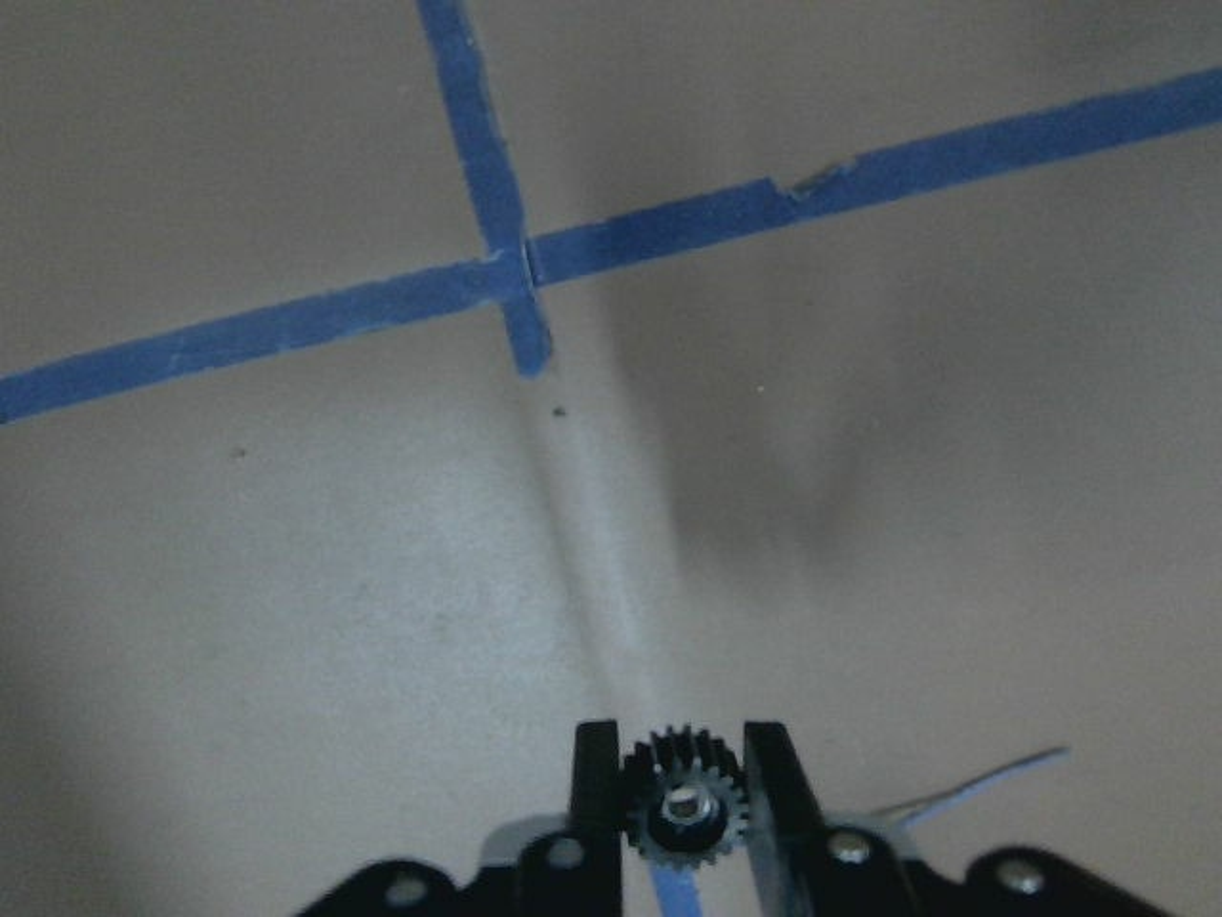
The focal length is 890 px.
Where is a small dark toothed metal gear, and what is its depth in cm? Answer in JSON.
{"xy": [684, 791], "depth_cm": 14.0}
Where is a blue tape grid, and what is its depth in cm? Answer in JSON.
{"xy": [520, 266], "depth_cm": 18.3}
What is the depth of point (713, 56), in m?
0.171
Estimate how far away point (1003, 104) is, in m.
0.170
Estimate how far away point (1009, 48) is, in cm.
16.8
